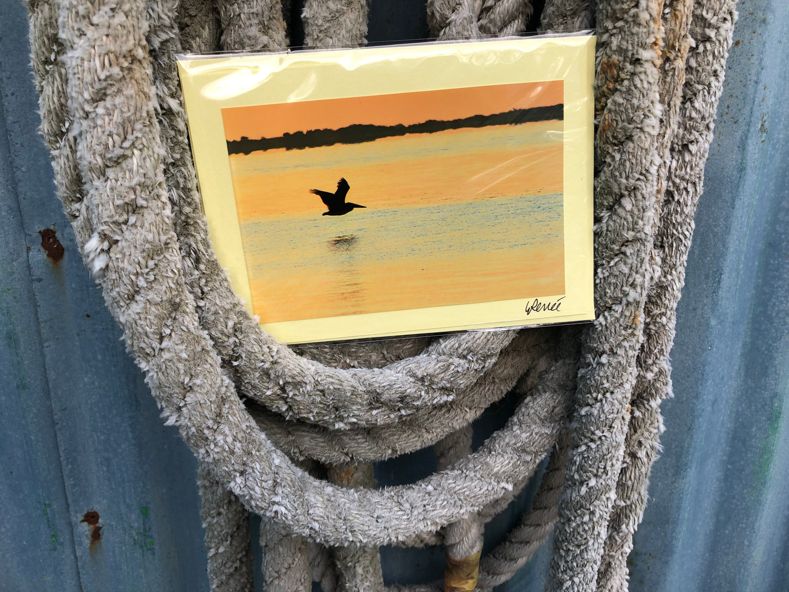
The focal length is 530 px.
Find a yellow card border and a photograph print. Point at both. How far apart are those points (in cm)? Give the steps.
Yellow card border: at (398, 79), depth ≈ 22.3 cm
Photograph print: at (399, 199), depth ≈ 23.7 cm
Gap in the image plane ≈ 4.8 cm
Depth gap = 23.7 - 22.3 = 1.4 cm
Total distance = sqrt(gap in the image plane^2 + depth gap^2) = sqrt(4.8^2 + 1.4^2) = 5.0 cm
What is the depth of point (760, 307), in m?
0.321
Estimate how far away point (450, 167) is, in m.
0.235
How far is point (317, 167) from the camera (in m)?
0.231
